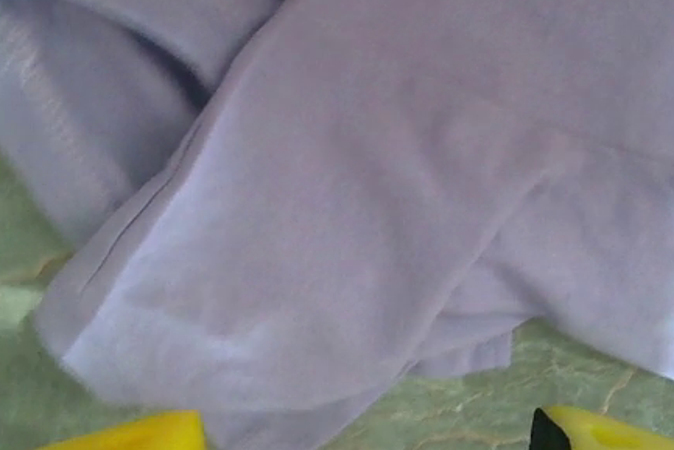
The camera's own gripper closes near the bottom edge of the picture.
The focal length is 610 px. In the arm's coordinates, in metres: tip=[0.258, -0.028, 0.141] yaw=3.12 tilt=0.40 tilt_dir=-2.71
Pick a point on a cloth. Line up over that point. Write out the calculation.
Cloth: pixel (340, 139)
Where the gripper would land: (248, 240)
Gap right in the image ≈ 0.030 m
Gap up in the image ≈ 0.029 m
Image right, in the arm's axes = (cos(yaw), sin(yaw)) = (cos(3.12), sin(3.12)) = (-1.000, 0.022)
Image up, in the arm's axes = (-sin(yaw), cos(yaw)) = (-0.022, -1.000)
Move = gap right × image right + gap up × image up = 0.030 × (-1.000, 0.022) + 0.029 × (-0.022, -1.000) = (-0.031, -0.028) m
Goal = tip + move = (0.258, -0.028) + (-0.031, -0.028) = (0.227, -0.056) m
Distance to move = √((-0.031)² + (-0.028)²) = 0.042 m
Lined up before the move (within 0.02 m)? 0.042 ≥ 0.02, so no
